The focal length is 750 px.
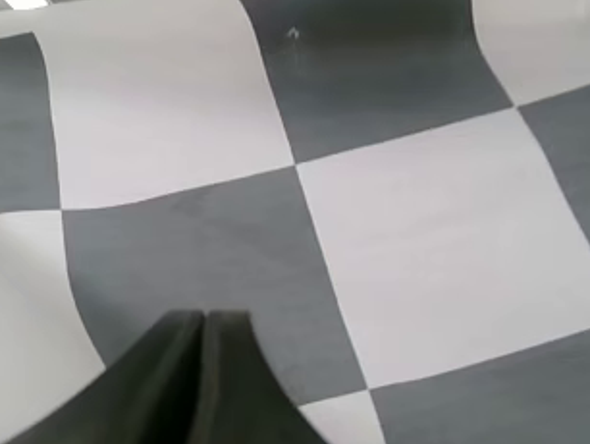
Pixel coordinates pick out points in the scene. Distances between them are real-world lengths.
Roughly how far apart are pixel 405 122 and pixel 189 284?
0.592 ft

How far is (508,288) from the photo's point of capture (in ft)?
1.479

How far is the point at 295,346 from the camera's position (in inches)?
17.62

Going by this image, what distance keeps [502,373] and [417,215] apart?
0.109 metres

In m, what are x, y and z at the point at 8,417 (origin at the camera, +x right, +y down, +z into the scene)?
(-0.170, 0.116, 0.457)

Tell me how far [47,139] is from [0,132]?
34 mm

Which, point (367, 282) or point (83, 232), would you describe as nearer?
point (367, 282)

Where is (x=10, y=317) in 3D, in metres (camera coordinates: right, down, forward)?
(-0.180, 0.060, 0.479)

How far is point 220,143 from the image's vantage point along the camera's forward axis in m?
0.516

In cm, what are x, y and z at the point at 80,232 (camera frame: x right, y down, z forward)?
(-14.2, 0.6, 49.7)

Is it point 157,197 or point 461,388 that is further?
point 157,197

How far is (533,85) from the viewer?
1.677 ft

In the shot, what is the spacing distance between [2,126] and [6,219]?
71 millimetres

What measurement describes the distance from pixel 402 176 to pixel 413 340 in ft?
0.363

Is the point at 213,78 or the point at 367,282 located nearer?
the point at 367,282

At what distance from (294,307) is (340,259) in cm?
4.2

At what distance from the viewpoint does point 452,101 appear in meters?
0.514

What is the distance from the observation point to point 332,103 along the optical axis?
0.521m

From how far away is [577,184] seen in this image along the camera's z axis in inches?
18.66

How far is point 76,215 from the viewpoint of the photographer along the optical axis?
1.644 ft

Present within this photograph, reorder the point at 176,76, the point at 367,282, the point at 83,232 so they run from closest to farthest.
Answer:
the point at 367,282 < the point at 83,232 < the point at 176,76

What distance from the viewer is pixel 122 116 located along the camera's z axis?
525 millimetres

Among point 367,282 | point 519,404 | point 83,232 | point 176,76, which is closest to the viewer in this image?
point 519,404
